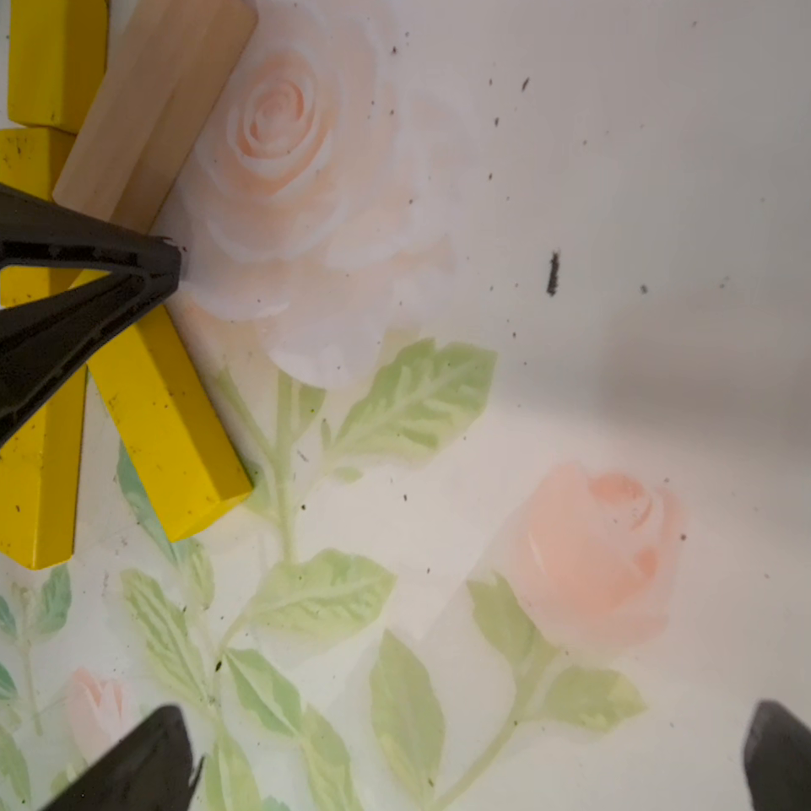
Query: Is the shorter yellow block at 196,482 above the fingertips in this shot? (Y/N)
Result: Y
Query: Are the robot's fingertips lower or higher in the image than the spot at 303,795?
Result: higher
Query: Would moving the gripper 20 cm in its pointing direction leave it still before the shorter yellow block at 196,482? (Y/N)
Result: N
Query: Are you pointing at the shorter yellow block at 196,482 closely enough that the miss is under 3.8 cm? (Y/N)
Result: N
